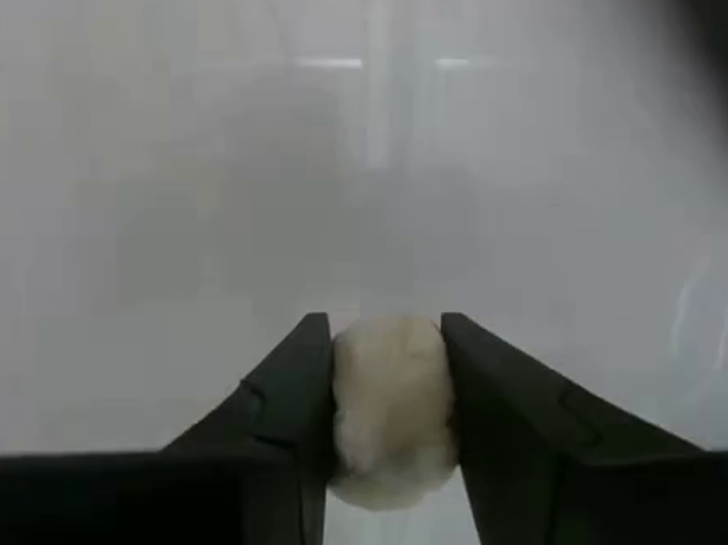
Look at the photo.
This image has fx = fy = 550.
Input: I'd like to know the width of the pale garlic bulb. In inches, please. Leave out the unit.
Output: 0.7
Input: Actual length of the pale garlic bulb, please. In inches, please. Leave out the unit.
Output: 1.2
